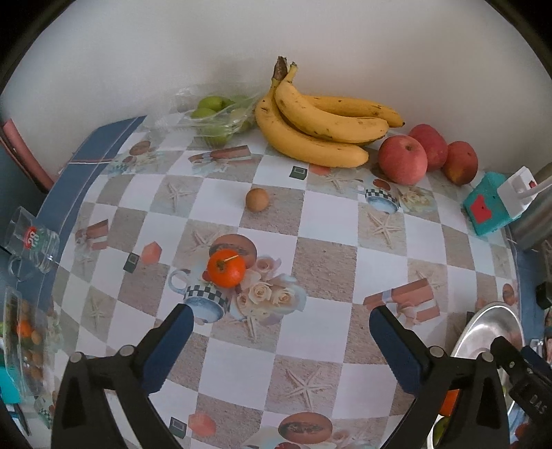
Thinking about their actual sizes, which is smaller, the orange located at (x=227, y=265) or the small brown fruit located at (x=257, y=197)? small brown fruit
If someone slid the small brown fruit located at (x=257, y=197) over to the orange located at (x=227, y=265), would it travel up or down in the frame? down
